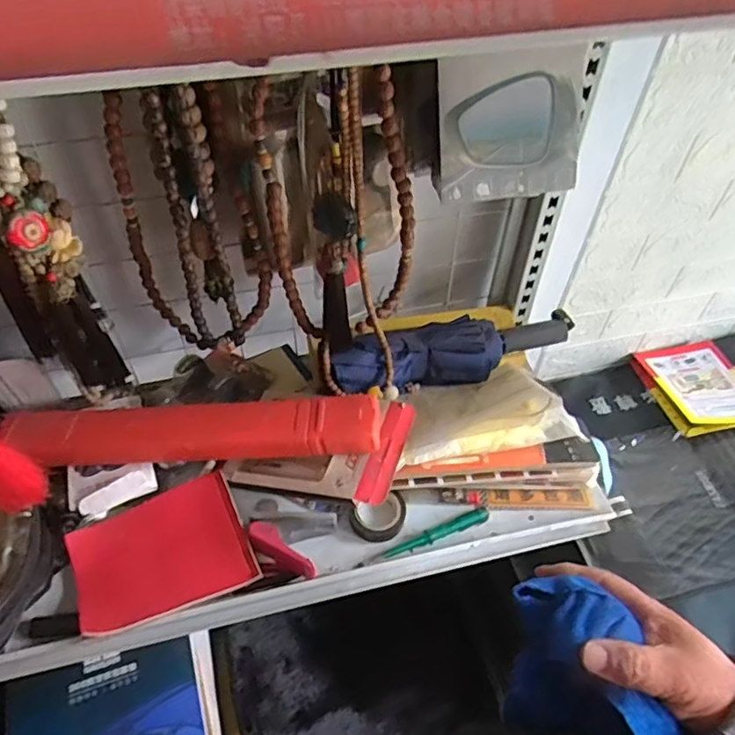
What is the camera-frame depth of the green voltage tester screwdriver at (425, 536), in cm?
64.1
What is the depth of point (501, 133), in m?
0.49
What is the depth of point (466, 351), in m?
0.70
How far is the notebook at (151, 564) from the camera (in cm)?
60.6
